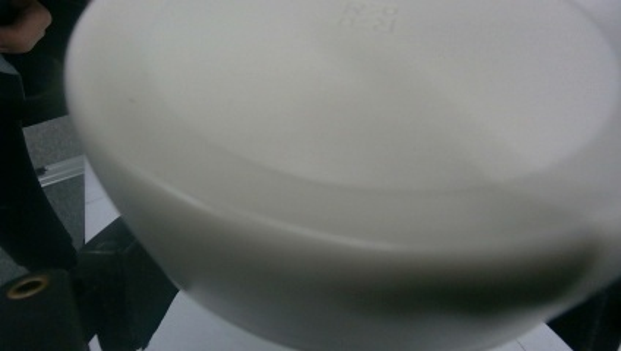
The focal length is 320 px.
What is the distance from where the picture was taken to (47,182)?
1095 millimetres

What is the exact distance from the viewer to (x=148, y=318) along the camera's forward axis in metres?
0.070

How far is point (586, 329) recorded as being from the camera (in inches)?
2.57

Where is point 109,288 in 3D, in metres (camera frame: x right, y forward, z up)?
(-0.039, 0.061, -0.022)

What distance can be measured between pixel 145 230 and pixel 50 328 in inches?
1.18

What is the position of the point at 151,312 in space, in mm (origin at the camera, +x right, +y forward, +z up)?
(-35, 71, -31)

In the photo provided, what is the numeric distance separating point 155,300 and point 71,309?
23 mm

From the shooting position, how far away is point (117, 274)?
2.39 inches

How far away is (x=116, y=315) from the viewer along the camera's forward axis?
6.2 centimetres

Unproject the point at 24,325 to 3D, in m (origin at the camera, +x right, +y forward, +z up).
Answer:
(-0.044, 0.049, -0.023)

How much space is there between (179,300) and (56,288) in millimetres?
135

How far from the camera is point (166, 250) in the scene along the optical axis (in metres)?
0.076

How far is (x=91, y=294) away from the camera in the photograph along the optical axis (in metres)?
0.060

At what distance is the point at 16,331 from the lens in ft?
0.157

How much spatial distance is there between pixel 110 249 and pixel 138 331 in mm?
19

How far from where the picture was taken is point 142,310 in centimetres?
6.8
